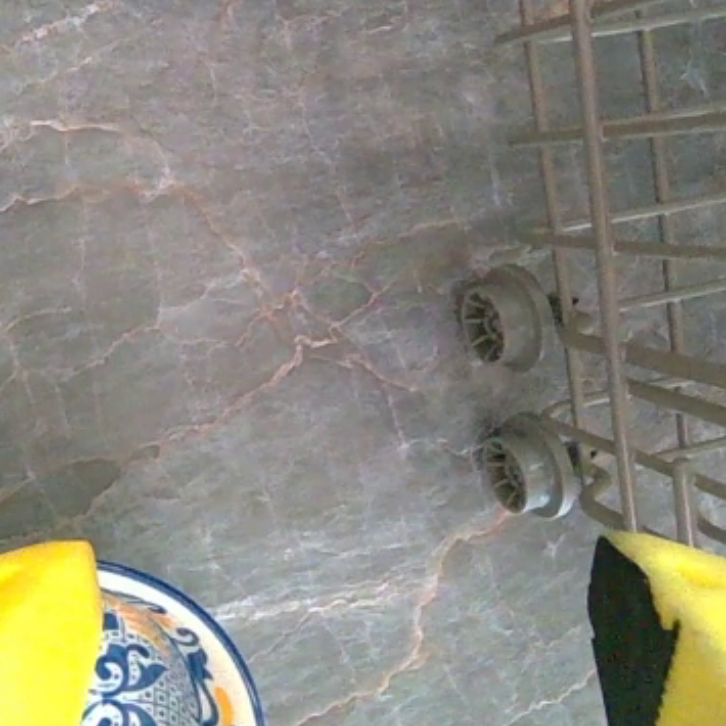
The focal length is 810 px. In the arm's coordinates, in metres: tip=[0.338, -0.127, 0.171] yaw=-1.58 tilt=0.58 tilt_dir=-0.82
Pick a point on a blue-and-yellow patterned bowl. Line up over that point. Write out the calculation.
Blue-and-yellow patterned bowl: pixel (170, 702)
Spot straight below the gripper: (117, 367)
Offset right in the image: about 0.008 m
Offset up in the image: about -0.095 m
Image right, in the arm's axes = (cos(yaw), sin(yaw)) = (cos(-1.58), sin(-1.58)) = (-0.009, -1.000)
Image up, in the arm's axes = (-sin(yaw), cos(yaw)) = (1.000, -0.009)
Move = offset right * image right + offset up * image up = 0.008 * (-0.009, -1.000) + (-0.095) * (1.000, -0.009) = (-0.095, -0.007) m
New position = tip + move = (0.338, -0.127) + (-0.095, -0.007) = (0.243, -0.134) m
Distance to move = sqrt((-0.095)^2 + (-0.007)^2) = 0.095 m
Lined up already (within 0.02 m)? 0.095 >= 0.02, so no
